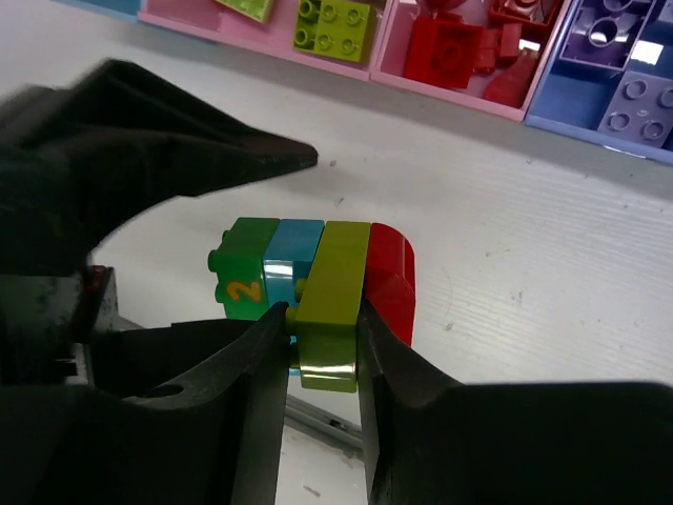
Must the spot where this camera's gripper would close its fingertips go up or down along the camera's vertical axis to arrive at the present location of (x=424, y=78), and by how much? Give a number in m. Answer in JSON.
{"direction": "up", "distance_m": 0.113}

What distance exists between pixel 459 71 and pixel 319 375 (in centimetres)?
18.3

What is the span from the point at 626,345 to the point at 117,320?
292 millimetres

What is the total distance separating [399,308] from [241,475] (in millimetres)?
95

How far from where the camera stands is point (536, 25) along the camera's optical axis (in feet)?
0.694

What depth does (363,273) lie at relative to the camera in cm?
14.4

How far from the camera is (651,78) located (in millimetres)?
203

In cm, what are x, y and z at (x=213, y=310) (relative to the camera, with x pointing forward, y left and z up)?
(37.7, 11.3, -5.0)

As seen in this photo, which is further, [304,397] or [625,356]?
[304,397]

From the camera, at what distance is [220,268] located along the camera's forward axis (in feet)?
0.524

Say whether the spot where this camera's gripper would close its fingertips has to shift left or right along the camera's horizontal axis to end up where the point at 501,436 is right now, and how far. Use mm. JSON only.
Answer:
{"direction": "right", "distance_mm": 18}

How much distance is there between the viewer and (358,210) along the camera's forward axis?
0.301m

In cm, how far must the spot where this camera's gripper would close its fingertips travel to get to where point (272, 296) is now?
2.4

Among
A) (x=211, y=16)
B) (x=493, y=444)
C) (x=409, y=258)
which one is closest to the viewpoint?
(x=493, y=444)

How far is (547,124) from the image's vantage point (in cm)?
18.0

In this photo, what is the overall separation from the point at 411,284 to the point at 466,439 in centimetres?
12.6

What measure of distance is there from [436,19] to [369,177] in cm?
10.8

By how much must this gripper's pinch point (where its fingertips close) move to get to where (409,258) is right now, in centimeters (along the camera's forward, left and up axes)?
(2.0, -3.4, 1.8)

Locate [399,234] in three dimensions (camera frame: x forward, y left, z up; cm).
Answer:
(17.3, -2.5, 0.9)

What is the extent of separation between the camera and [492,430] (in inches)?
1.24

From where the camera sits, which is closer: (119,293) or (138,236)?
(138,236)

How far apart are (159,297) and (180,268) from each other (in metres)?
0.045

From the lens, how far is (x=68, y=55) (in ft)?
1.181

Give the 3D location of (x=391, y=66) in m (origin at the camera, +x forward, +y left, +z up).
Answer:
(0.213, -0.027, 0.097)

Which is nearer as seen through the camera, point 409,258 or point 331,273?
point 331,273

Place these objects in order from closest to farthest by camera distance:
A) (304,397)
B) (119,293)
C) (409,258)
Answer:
(409,258) → (304,397) → (119,293)

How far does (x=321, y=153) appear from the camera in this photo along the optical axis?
11.81 inches
